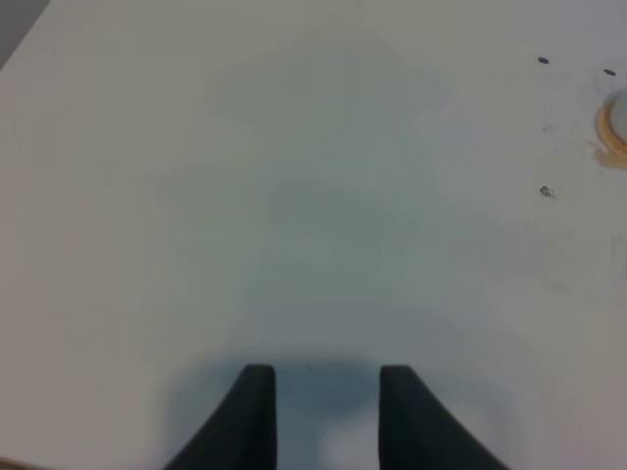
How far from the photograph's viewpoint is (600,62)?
490mm

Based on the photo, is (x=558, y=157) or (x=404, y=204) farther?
(x=558, y=157)

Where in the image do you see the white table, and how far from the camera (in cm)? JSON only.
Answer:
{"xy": [294, 196], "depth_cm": 39.9}

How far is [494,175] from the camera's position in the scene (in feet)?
1.371

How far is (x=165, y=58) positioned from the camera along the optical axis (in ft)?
1.531

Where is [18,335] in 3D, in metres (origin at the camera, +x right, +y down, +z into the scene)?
(-0.168, 0.054, 0.335)

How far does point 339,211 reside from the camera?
394mm

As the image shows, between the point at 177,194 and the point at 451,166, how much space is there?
0.622ft

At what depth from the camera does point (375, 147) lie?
0.427 metres

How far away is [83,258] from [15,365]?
7.2cm

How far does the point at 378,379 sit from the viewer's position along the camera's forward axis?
0.333 m

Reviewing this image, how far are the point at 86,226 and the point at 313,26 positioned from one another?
0.251 meters

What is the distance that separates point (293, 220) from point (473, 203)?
4.85 inches

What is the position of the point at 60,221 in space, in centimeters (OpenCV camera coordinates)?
(-16.3, -1.1, 37.7)

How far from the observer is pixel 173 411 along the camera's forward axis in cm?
31.9

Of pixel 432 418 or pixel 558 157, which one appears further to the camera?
pixel 558 157

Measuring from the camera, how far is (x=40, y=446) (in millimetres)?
305
